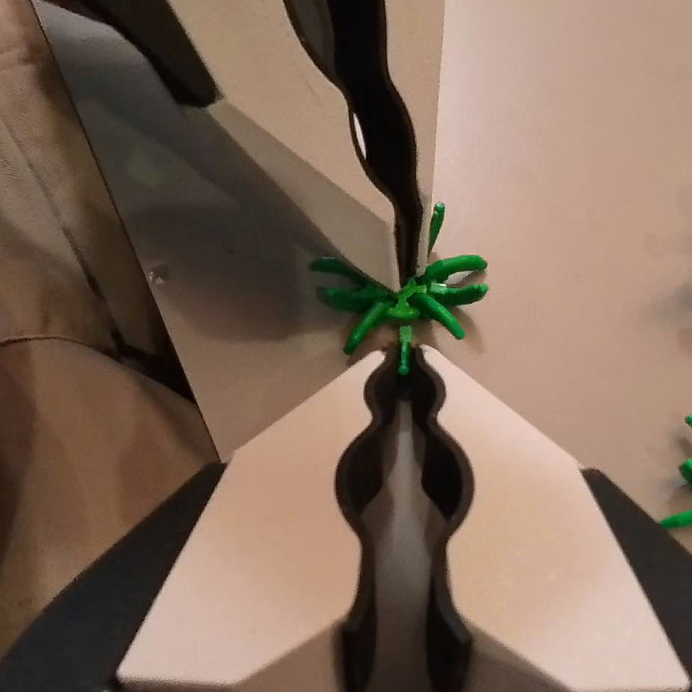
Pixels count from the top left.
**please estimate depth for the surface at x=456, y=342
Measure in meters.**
Approximately 0.157 meters.

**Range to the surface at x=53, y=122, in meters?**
0.245 meters from the camera.

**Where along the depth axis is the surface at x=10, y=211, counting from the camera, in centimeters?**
I'd estimate 23.9 centimeters.

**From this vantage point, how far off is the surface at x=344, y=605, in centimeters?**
Close to 7.0 centimeters.

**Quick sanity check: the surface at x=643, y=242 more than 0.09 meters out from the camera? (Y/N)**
Y

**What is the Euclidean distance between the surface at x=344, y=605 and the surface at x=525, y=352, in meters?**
Best guess: 0.102 meters.

